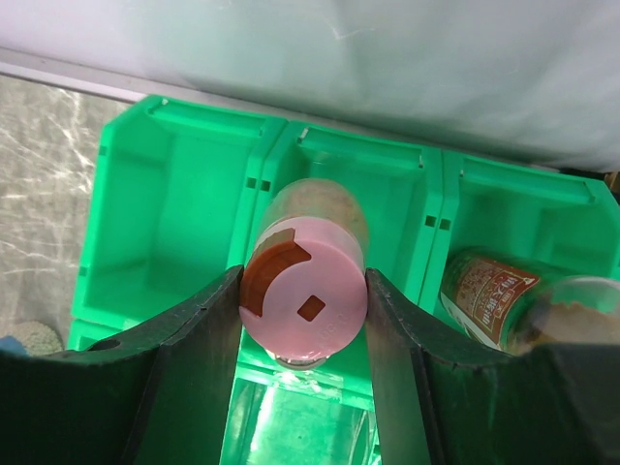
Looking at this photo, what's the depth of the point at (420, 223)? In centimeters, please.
24.8 centimetres
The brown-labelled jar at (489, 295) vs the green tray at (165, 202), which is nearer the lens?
the brown-labelled jar
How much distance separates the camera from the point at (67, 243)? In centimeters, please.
36.1 centimetres
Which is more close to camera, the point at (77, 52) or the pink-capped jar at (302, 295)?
the pink-capped jar at (302, 295)
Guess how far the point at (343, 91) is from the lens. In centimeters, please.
27.6 centimetres
